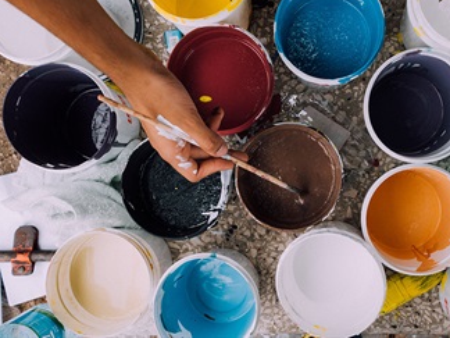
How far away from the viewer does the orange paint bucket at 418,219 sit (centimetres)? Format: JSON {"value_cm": 79.9}
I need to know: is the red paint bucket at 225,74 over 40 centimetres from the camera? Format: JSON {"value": true}
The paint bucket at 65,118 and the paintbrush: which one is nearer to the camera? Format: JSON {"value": "paintbrush"}
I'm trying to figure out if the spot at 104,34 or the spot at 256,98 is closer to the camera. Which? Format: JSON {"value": "spot at 104,34"}
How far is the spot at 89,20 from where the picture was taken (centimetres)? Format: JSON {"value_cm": 59.5}
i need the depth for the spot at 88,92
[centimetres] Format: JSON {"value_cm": 82.3}
